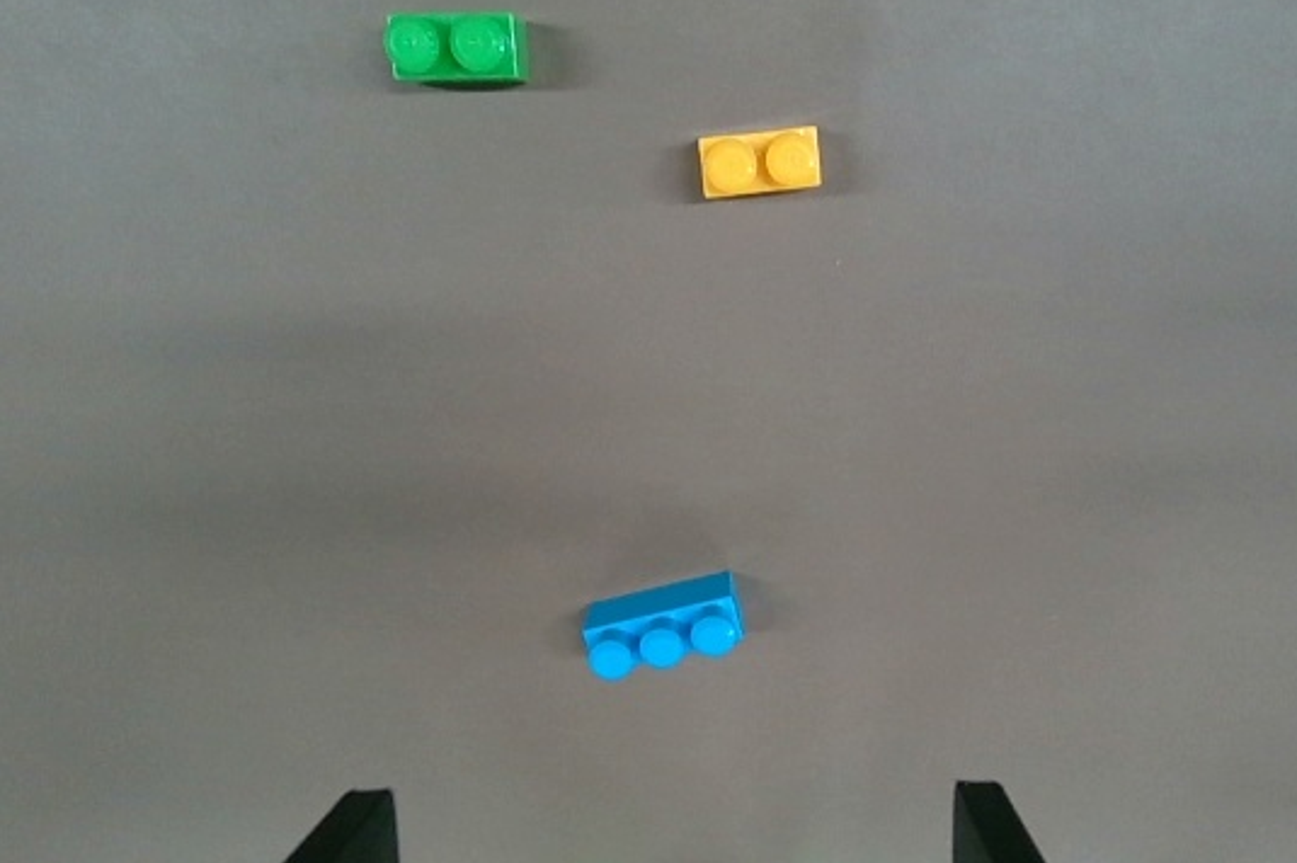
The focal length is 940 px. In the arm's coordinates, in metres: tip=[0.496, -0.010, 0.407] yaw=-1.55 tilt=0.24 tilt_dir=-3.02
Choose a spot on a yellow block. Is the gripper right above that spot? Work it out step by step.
Yellow block: at (776, 158)
Going straight down, the gripper lands at: (701, 326)
Gap right in the picture ≈ 0.043 m
Gap up in the picture ≈ 0.096 m
Picture right, in the arm's axes = (cos(yaw), sin(yaw)) = (cos(-1.55), sin(-1.55)) = (0.021, -1.000)
Picture up, in the arm's axes = (-sin(yaw), cos(yaw)) = (1.000, 0.021)
Move = gap right × picture right + gap up × picture up = 0.043 × (0.021, -1.000) + 0.096 × (1.000, 0.021) = (0.097, -0.041) m
Goal = tip + move = (0.496, -0.010) + (0.097, -0.041) = (0.593, -0.051) m
Length of the move = √(0.097² + (-0.041)²) = 0.105 m
Lined up (within 0.02 m)? 0.105 ≥ 0.02, so no
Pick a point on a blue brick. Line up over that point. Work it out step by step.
Blue brick: at (665, 624)
Going straight down, the gripper lands at: (701, 326)
Gap right in the picture ≈ -0.028 m
Gap up in the picture ≈ -0.174 m
Picture right, in the arm's axes = (cos(yaw), sin(yaw)) = (cos(-1.55), sin(-1.55)) = (0.021, -1.000)
Picture up, in the arm's axes = (-sin(yaw), cos(yaw)) = (1.000, 0.021)
Move = gap right × picture right + gap up × picture up = -0.028 × (0.021, -1.000) + (-0.174) × (1.000, 0.021) = (-0.175, 0.024) m
Goal = tip + move = (0.496, -0.010) + (-0.175, 0.024) = (0.321, 0.014) m
Length of the move = √((-0.175)² + 0.024²) = 0.177 m
Lined up before moving (within 0.02 m)? 0.177 ≥ 0.02, so no
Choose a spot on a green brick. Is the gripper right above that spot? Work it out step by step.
Green brick: at (432, 47)
Going straight down, the gripper lands at: (701, 326)
Gap right in the picture ≈ -0.126 m
Gap up in the picture ≈ 0.154 m
Picture right, in the arm's axes = (cos(yaw), sin(yaw)) = (cos(-1.55), sin(-1.55)) = (0.021, -1.000)
Picture up, in the arm's axes = (-sin(yaw), cos(yaw)) = (1.000, 0.021)
Move = gap right × picture right + gap up × picture up = -0.126 × (0.021, -1.000) + 0.154 × (1.000, 0.021) = (0.151, 0.129) m
Goal = tip + move = (0.496, -0.010) + (0.151, 0.129) = (0.647, 0.119) m
Length of the move = √(0.151² + 0.129²) = 0.199 m
Lined up (within 0.02 m)? 0.199 ≥ 0.02, so no
